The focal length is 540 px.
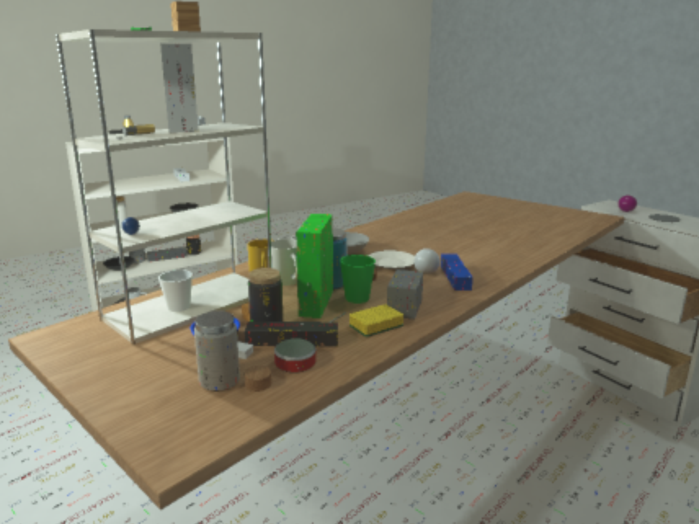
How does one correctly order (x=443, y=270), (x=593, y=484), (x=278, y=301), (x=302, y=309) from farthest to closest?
(x=593, y=484) > (x=443, y=270) > (x=302, y=309) > (x=278, y=301)

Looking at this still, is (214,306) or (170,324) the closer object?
(170,324)

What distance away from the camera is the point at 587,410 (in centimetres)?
230.2

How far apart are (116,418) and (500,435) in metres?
1.596

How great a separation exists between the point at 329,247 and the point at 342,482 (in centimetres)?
93.1

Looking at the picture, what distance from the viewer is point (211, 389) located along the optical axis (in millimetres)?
1007

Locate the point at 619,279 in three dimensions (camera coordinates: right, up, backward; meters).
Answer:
(1.004, -0.065, -2.145)

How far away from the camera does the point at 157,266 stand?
259.0 cm

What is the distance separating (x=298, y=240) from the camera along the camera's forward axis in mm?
1252

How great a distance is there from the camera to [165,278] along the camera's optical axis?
52.04 inches

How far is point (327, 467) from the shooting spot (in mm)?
1934

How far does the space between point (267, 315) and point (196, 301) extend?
0.840ft

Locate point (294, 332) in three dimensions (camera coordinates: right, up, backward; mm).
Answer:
(-120, -151, -1170)

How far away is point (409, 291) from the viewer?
4.252 feet

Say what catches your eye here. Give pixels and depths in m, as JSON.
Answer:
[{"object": "box", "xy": [314, 265], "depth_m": 1.267}, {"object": "sponge", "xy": [376, 320], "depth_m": 1.238}, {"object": "can", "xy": [294, 356], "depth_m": 1.074}]

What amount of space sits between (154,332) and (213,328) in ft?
1.029

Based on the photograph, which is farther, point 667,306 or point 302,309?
point 667,306

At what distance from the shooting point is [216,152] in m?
2.713
